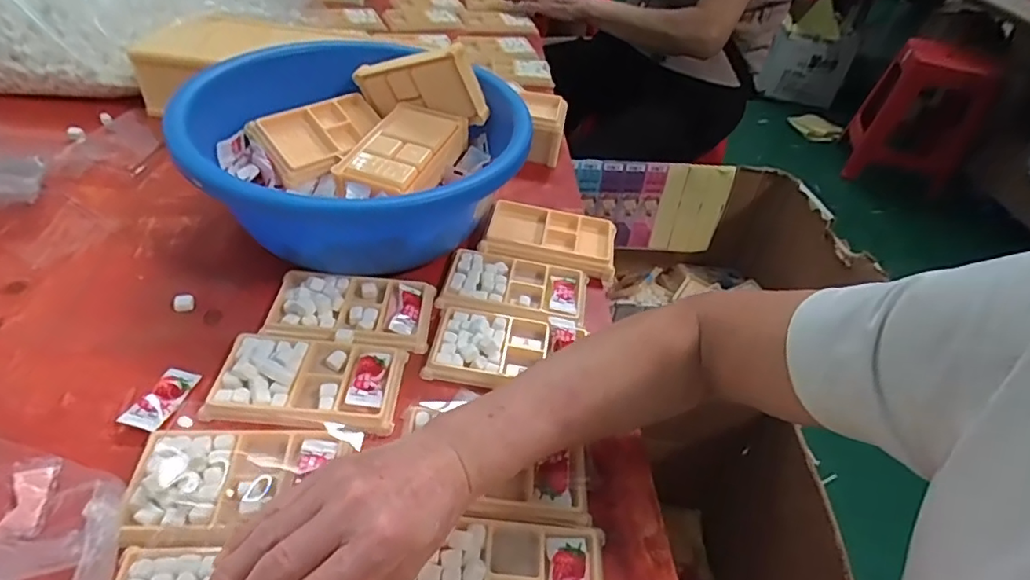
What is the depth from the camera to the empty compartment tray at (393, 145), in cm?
57.2
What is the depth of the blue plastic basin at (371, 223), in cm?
56.3
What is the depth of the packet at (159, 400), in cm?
40.9
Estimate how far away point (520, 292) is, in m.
0.53
